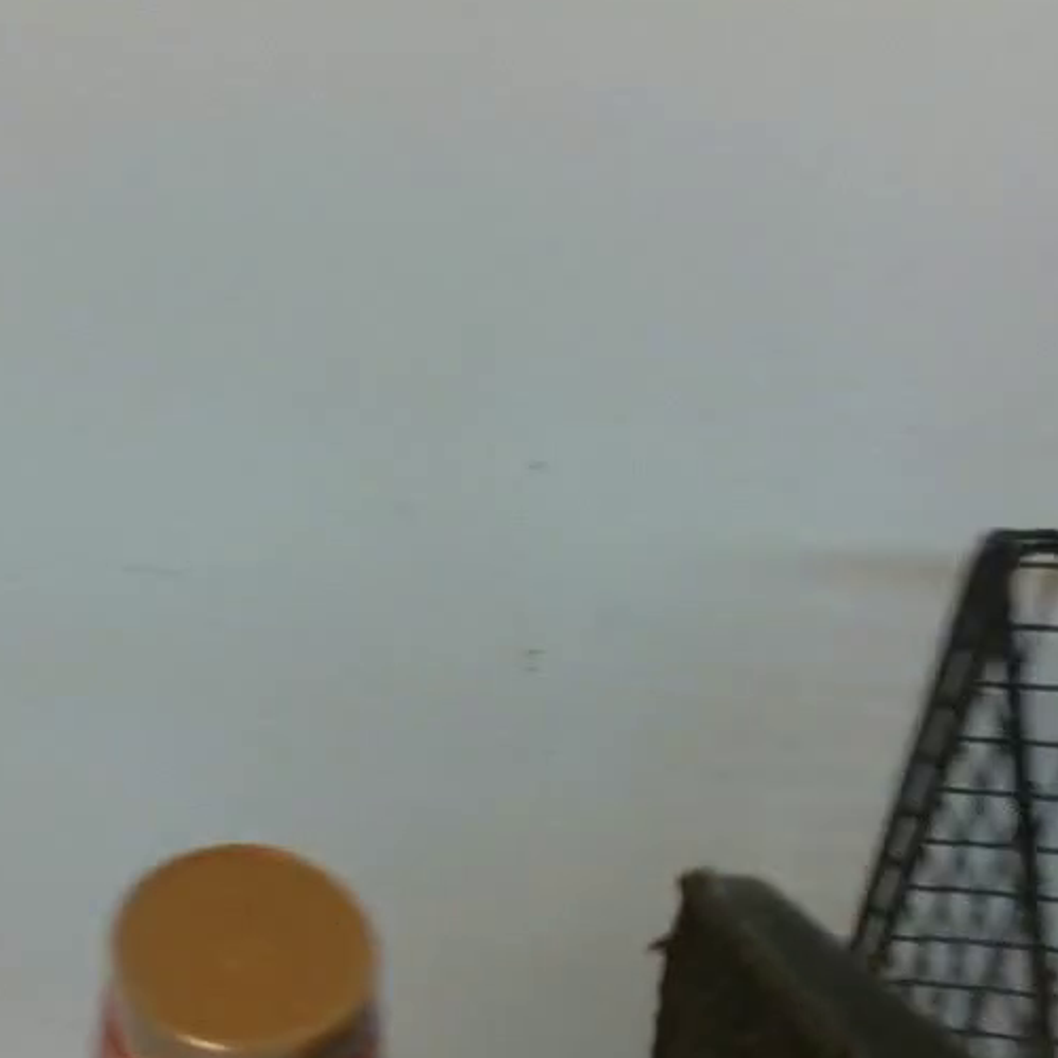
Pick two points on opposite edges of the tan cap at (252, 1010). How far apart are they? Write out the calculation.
Actual size ≈ 3.0 cm
Opposite edges: (106, 1010), (373, 1010)
Size in the image = 373 − 106 = 267 px
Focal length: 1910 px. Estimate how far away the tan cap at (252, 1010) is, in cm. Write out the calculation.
Distance = focal length × actual size ÷ size in the image = 1910 × 3.0 ÷ 267 = 21.5 cm
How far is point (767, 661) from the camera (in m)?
0.397
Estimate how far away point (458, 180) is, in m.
0.337
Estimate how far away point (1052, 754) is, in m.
0.399
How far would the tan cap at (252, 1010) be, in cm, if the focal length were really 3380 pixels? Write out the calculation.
Distance = focal length × actual size ÷ size in the image = 3380 × 3.0 ÷ 267 = 38.0 cm
